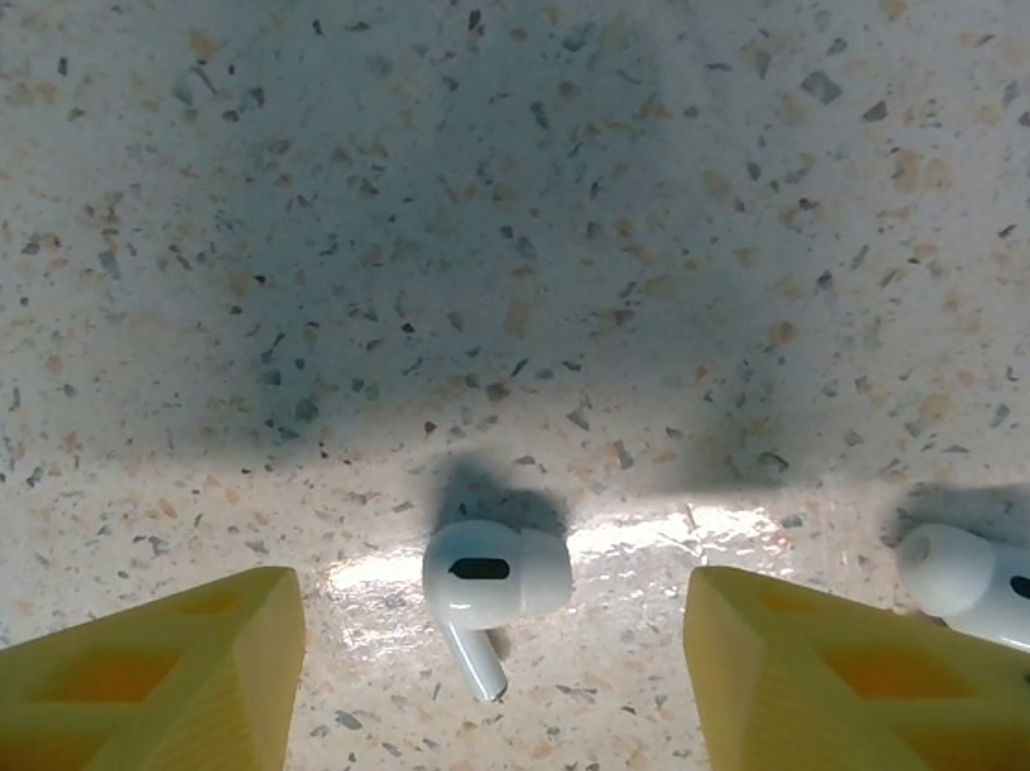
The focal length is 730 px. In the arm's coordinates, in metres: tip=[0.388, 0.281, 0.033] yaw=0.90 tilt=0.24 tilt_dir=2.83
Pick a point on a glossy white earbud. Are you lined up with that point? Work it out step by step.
Glossy white earbud: at (490, 583)
Where the gripper would land: (497, 573)
Gap right in the picture ≈ -0.001 m
Gap up in the picture ≈ -0.001 m
Picture right, in the arm's axes = (cos(yaw), sin(yaw)) = (cos(0.90), sin(0.90)) = (0.622, 0.783)
Picture up, in the arm's axes = (-sin(yaw), cos(yaw)) = (-0.783, 0.622)
Move = gap right × picture right + gap up × picture up = -0.001 × (0.622, 0.783) + (-0.001) × (-0.783, 0.622) = (0.000, -0.001) m
Target = tip + move = (0.388, 0.281) + (0.000, -0.001) = (0.388, 0.280) m
Length of the move = √(0.000² + (-0.001)²) = 0.001 m
Lined up (within 0.02 m)? 0.001 < 0.02, so yes
